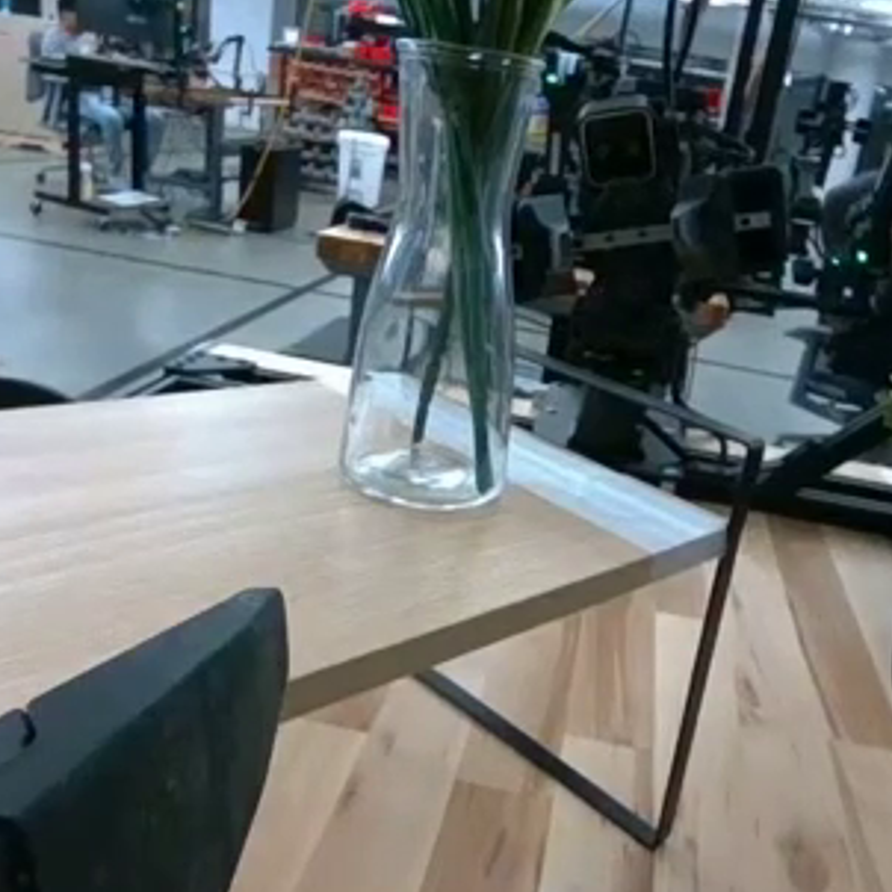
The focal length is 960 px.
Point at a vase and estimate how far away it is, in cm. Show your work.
Position in the image: (432, 373)
Edges: (418, 505), (475, 51)
Apparent size = sqrt((475 - 418)**2 + (505 - 51)**2) = 458 px
Real size ~ 14.0 cm
Depth = focal length * real size / apparent size = 960 * 14.0 / 458 = 29.3 cm
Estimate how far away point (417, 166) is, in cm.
29.0
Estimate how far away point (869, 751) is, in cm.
48.2
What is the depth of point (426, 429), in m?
0.31
